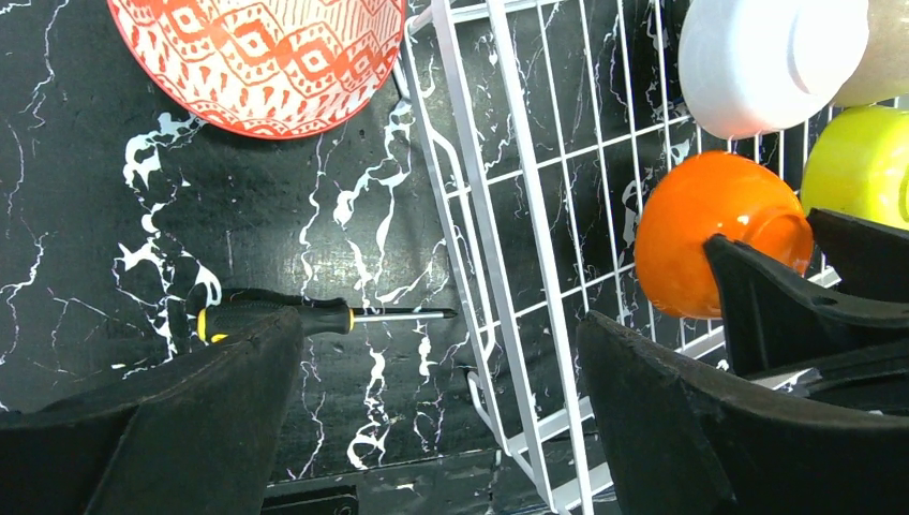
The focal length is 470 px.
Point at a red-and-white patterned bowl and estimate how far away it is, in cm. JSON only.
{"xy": [272, 64], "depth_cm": 23.6}
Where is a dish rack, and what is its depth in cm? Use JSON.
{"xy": [487, 321], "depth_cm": 33.2}
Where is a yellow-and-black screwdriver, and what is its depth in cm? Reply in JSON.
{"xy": [329, 317], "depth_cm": 27.5}
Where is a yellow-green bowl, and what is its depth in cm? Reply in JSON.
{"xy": [857, 166], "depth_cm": 32.1}
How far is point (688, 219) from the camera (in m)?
0.28
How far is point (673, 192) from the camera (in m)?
0.29
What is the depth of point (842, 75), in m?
0.26
